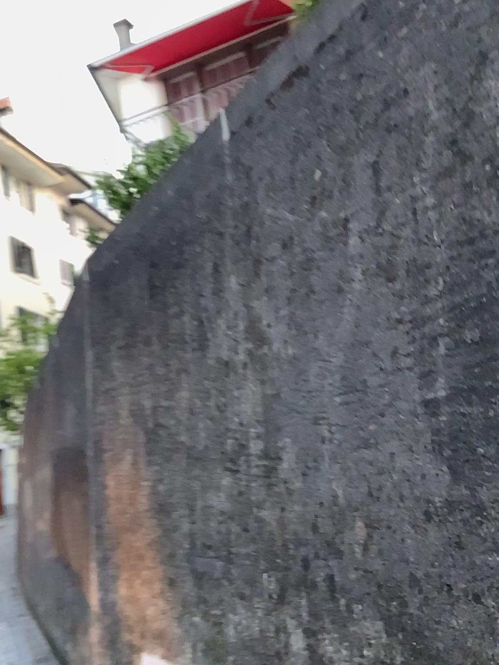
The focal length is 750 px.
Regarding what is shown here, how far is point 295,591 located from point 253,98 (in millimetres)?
1866

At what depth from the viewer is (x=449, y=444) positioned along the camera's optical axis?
204cm

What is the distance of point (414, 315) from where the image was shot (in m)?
2.18

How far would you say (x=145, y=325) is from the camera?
372cm

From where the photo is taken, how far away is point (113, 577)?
388 centimetres

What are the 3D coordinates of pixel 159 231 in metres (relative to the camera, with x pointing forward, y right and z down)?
(3.67, -0.44, -0.49)

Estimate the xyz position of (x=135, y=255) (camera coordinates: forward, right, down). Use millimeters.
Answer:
(3927, -599, -400)

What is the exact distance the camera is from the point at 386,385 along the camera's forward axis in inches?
88.6

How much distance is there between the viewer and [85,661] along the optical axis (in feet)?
14.0

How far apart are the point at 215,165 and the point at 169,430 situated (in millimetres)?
1195

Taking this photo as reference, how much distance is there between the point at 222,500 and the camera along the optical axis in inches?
118

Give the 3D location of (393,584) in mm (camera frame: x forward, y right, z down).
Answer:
(2144, 412, 720)

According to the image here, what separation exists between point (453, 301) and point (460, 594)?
2.53 ft

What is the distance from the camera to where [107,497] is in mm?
3998

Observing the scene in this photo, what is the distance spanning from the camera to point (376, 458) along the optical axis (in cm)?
226

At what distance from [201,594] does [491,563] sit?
152 centimetres

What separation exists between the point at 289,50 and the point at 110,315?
76.7 inches

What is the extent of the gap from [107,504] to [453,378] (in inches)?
97.8
